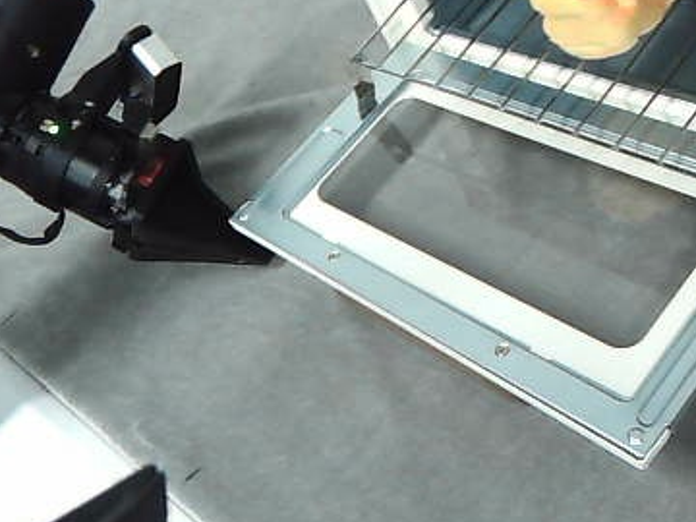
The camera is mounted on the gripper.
The distance from the camera to the surface at (333, 348) is 48.8 cm.
Depth-wise, of the surface at (666, 410) and the surface at (151, 213), the nearer is the surface at (666, 410).
As for the surface at (623, 358) and the surface at (72, 377), the farther away is the surface at (72, 377).
Given the surface at (308, 6) and the surface at (51, 368), the farther one from the lens is the surface at (308, 6).
The vector from the surface at (623, 358) to the surface at (151, 213) has a length of 27.7 cm.
